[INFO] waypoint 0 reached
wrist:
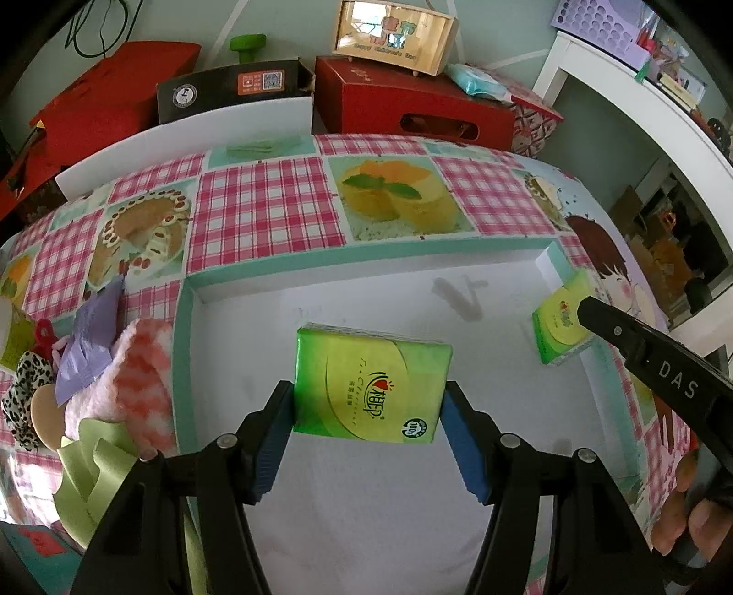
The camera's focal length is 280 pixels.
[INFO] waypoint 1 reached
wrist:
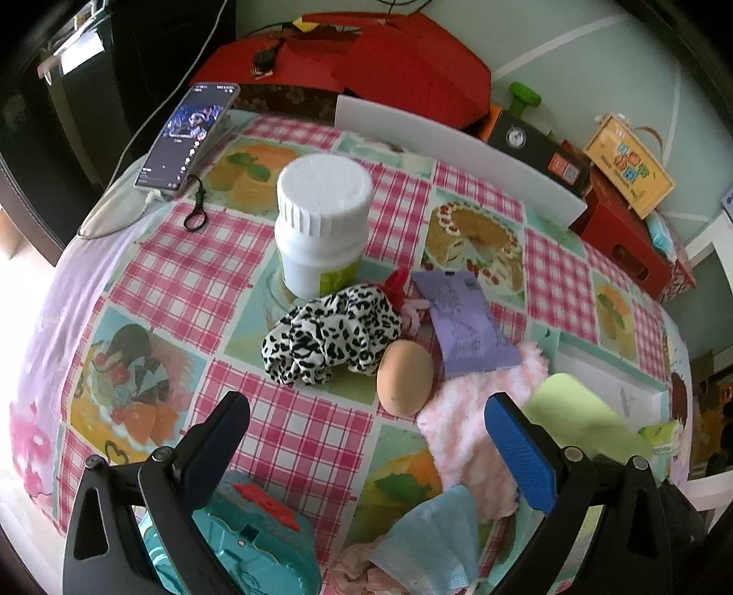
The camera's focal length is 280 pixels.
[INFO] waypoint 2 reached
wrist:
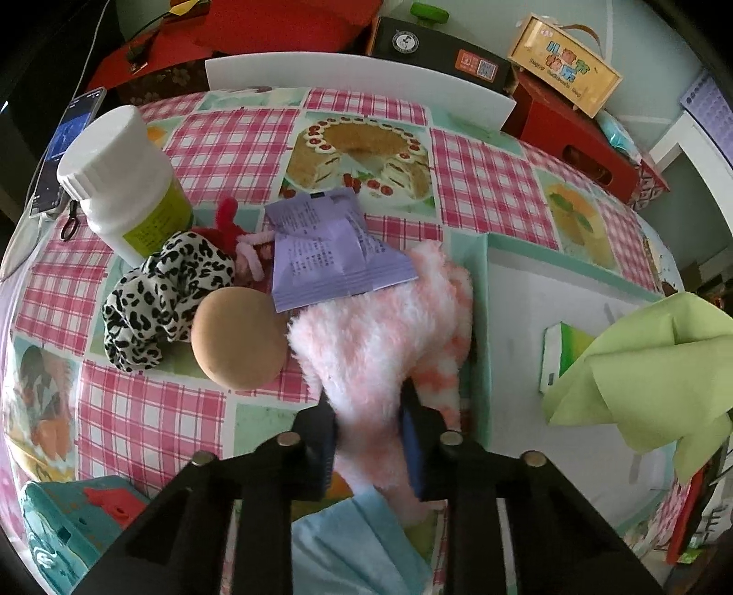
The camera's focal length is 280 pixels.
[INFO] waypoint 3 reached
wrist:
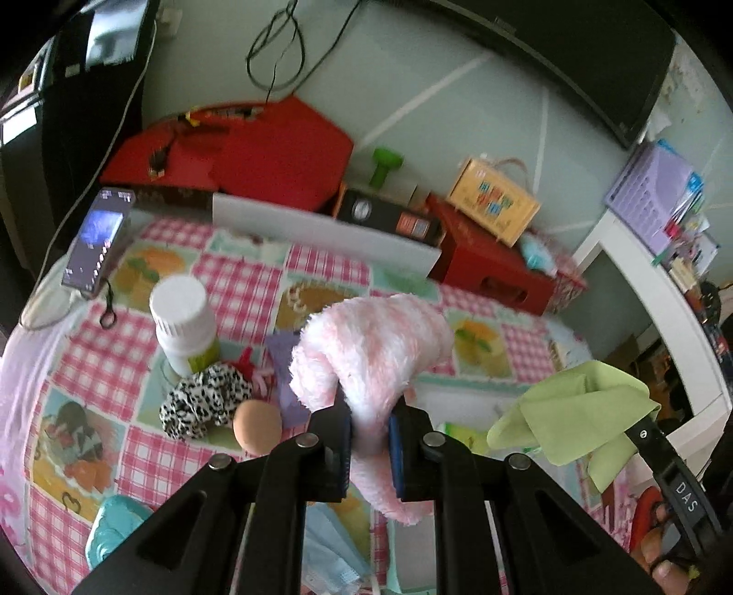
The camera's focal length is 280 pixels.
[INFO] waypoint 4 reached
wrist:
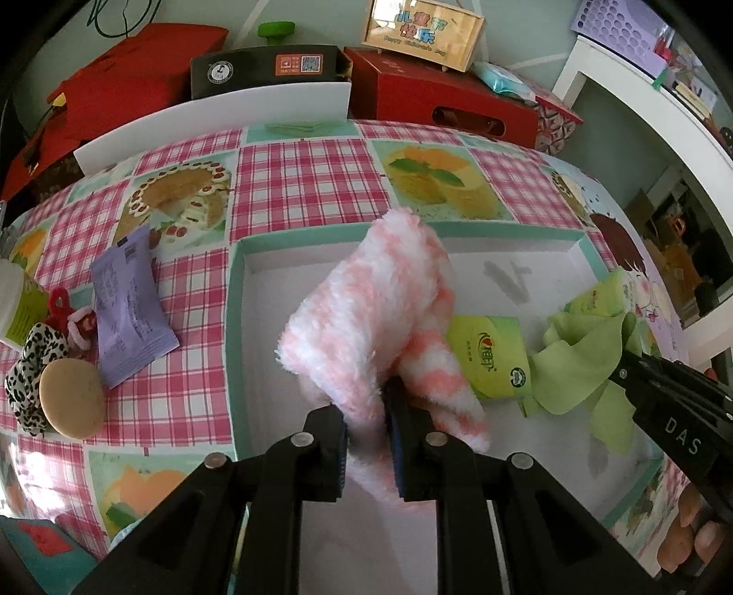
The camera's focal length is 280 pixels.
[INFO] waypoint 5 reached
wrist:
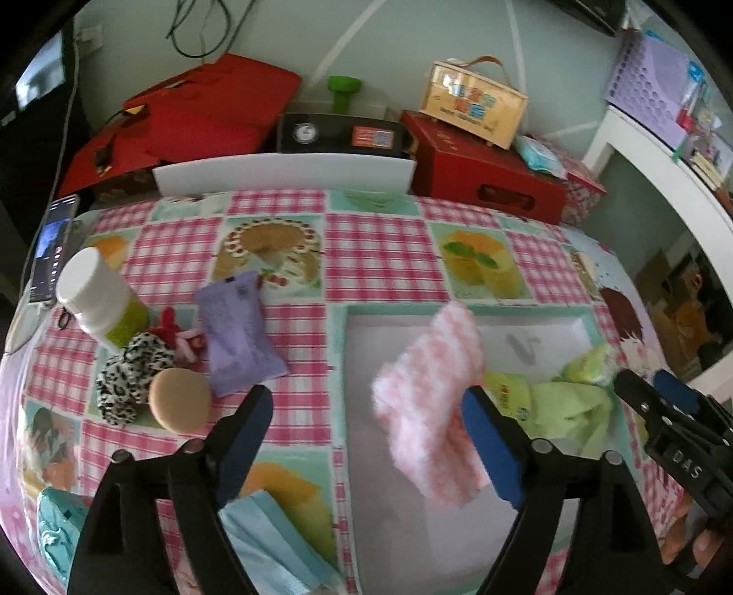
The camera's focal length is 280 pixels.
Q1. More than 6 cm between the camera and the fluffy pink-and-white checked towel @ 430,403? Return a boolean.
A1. true

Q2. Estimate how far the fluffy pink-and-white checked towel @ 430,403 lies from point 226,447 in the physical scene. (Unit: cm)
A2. approx. 11 cm

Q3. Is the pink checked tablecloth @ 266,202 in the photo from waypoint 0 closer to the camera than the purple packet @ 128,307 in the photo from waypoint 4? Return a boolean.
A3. false

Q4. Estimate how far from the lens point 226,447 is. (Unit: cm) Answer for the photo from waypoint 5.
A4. approx. 7 cm

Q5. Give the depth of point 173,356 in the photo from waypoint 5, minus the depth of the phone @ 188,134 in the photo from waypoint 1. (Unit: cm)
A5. -4 cm

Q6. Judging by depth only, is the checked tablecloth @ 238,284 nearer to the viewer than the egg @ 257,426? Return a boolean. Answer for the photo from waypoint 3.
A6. false

